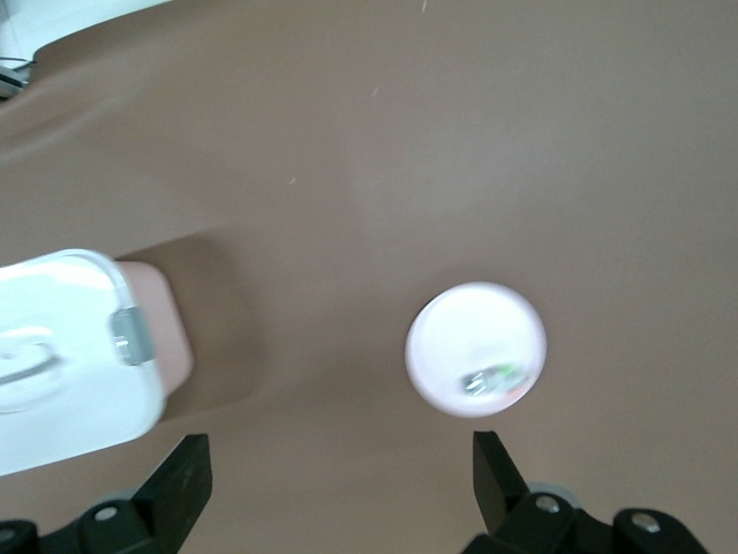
Does the pink plate have a width larger than 4.1 inches? Write 1 for yes and 0 for no.
1
